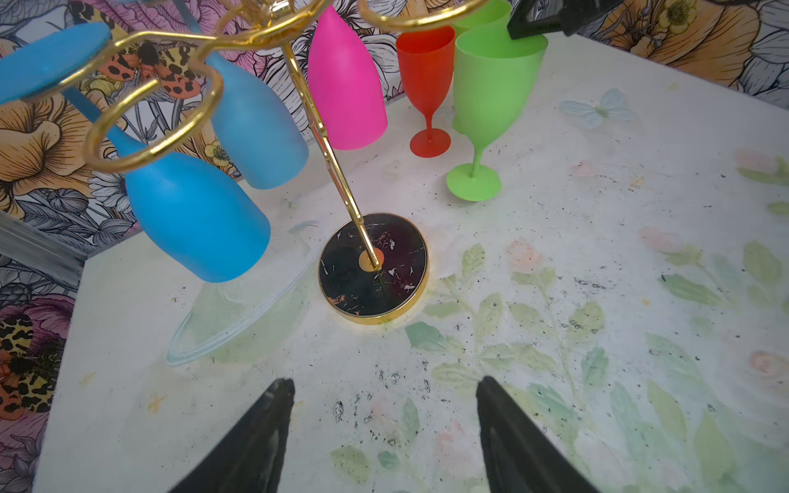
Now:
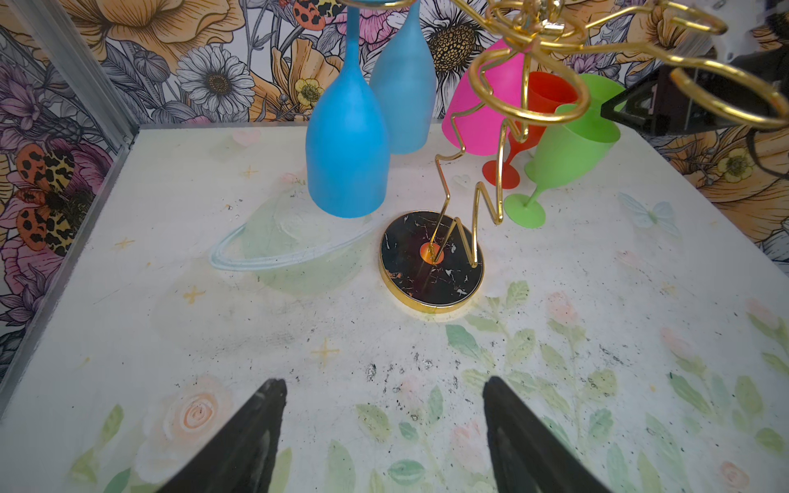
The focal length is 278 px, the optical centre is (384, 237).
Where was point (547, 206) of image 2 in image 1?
[486, 155]
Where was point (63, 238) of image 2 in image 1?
[42, 395]
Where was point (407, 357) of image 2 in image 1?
[371, 379]
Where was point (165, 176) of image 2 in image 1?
[113, 296]
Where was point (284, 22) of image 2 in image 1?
[161, 104]
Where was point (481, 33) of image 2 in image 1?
[355, 16]
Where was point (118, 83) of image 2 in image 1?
[47, 229]
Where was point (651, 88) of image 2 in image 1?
out of view
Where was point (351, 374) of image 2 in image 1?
[319, 421]
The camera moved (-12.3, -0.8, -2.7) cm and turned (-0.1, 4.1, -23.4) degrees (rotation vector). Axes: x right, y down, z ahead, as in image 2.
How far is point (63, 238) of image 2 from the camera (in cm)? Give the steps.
Same point in image 1: (42, 395)
Lens distortion: small, but non-square pixels can throw off triangulation
Depth ~ 41.4 cm
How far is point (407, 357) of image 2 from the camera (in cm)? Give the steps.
Same point in image 1: (371, 379)
Lens distortion: small, but non-square pixels can throw off triangulation
Depth ~ 34.1 cm
